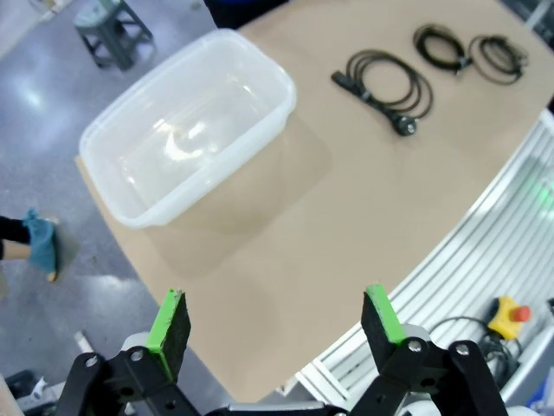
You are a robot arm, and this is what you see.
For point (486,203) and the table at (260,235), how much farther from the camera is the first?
Roughly 127 mm.
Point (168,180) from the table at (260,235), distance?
Roughly 193 mm.
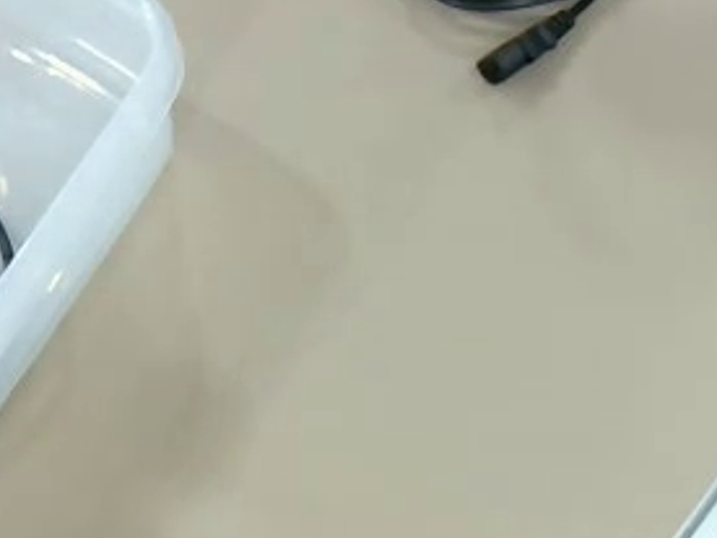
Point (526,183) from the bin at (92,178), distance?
Roughly 234 mm.
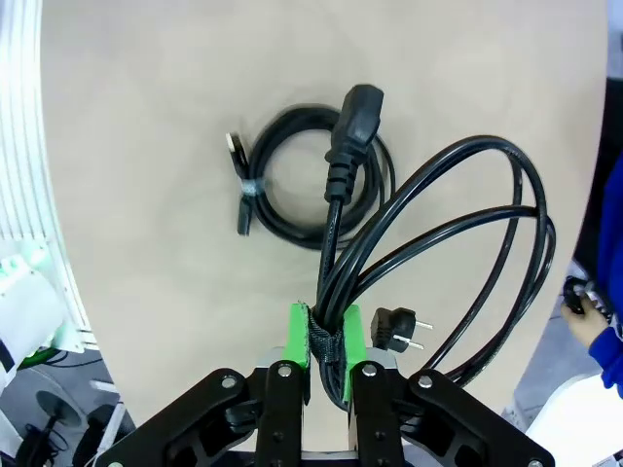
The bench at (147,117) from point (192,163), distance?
Roughly 60 mm.
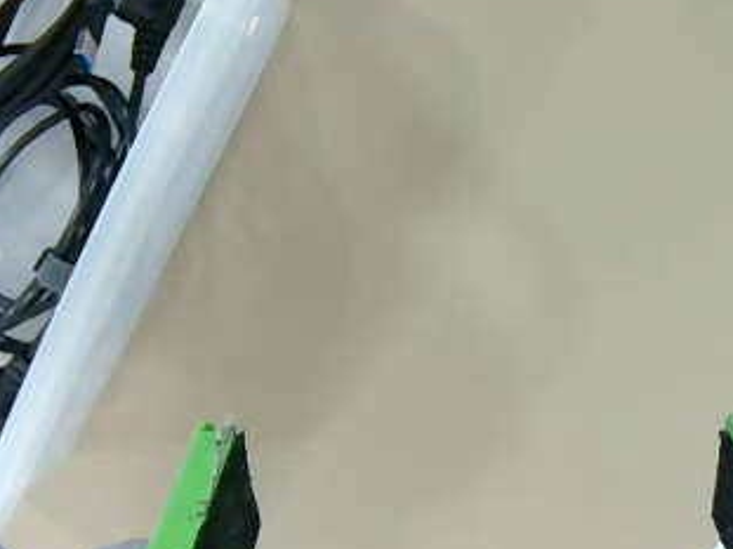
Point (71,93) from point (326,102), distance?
Roughly 130 mm.
